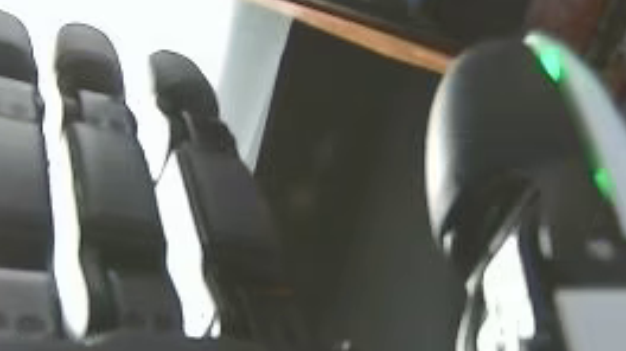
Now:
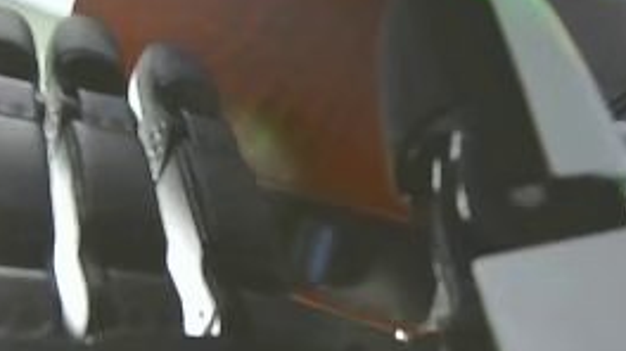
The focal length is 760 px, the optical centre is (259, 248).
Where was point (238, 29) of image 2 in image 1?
out of view
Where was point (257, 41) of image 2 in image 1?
out of view
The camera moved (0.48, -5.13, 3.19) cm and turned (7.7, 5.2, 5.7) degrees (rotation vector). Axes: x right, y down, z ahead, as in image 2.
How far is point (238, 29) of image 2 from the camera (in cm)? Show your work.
Match in image 1: out of view, so can't triangulate
Depth by eye ≈ 22.3 cm
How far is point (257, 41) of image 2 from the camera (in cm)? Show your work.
Match in image 1: out of view, so can't triangulate
Depth by eye ≈ 22.0 cm
